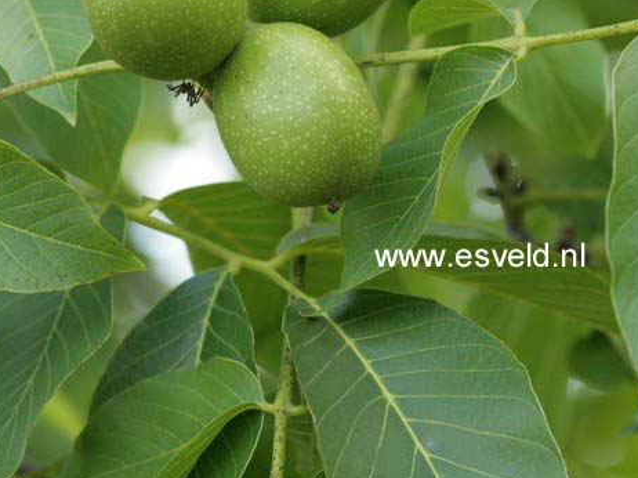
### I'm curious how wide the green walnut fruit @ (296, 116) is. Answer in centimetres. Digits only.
3.8

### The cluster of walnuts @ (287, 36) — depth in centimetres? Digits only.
55.9

